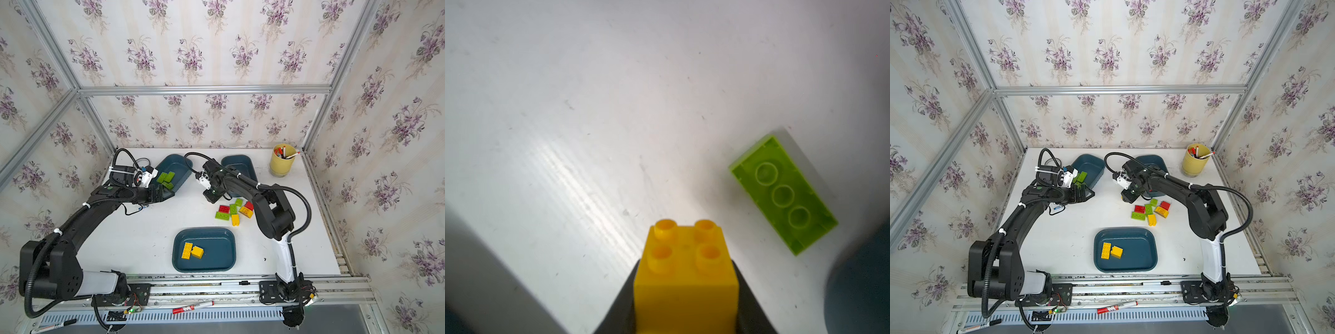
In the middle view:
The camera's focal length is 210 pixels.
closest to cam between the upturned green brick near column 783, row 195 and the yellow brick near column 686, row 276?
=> The yellow brick
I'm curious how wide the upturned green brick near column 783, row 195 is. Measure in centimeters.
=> 3.1 cm
